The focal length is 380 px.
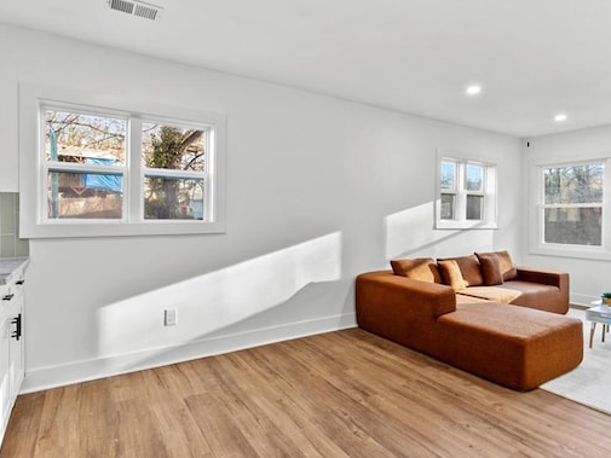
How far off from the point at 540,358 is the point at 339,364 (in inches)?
58.9

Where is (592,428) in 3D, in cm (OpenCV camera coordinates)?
(171, 119, 233)

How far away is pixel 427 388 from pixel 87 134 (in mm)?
3216

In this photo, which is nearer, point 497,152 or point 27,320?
point 27,320

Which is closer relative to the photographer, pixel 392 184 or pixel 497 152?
pixel 392 184

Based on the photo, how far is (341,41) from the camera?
280cm

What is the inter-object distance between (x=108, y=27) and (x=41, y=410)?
258 centimetres

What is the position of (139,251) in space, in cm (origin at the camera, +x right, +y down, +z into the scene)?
(-134, 18, 301)

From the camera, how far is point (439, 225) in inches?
202

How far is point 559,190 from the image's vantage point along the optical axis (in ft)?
19.4

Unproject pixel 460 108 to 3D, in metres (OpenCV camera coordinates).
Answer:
(1.83, -1.44, 4.50)

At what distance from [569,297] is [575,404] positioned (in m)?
3.11

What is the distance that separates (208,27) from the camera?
2558 mm

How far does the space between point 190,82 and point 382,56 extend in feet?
5.37

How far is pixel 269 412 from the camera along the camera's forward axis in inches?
95.5

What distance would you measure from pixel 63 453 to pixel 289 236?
2425mm

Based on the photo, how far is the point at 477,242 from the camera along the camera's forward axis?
18.5 feet

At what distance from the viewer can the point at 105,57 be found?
284 cm

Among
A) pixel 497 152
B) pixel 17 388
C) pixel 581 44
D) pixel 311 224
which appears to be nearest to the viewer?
pixel 17 388

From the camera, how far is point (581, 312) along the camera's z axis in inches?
202

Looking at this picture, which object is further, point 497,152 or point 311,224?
point 497,152

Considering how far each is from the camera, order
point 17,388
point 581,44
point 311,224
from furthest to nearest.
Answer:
point 311,224 > point 581,44 > point 17,388

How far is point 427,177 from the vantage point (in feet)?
16.3
